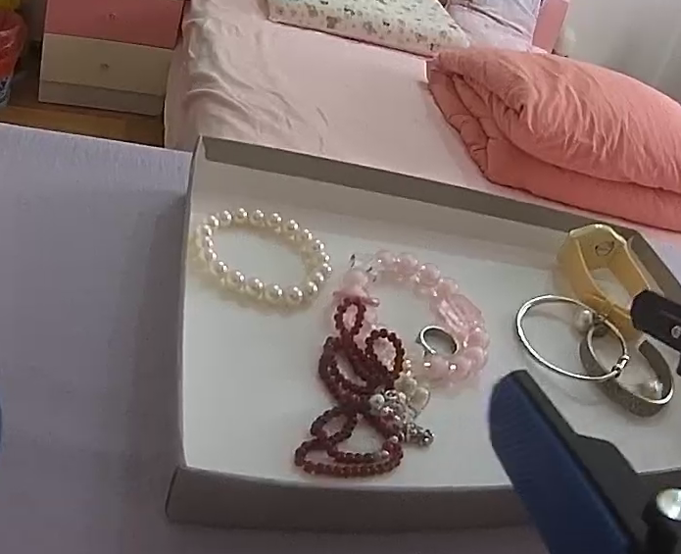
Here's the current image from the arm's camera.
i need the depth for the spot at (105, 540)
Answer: approx. 16.8 cm
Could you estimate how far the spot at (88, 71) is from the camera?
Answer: approx. 170.2 cm
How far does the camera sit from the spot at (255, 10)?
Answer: approx. 165.1 cm
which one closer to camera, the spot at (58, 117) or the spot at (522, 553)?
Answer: the spot at (522, 553)
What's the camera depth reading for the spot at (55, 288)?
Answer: approx. 24.1 cm
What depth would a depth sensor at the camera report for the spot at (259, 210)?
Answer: approx. 32.3 cm
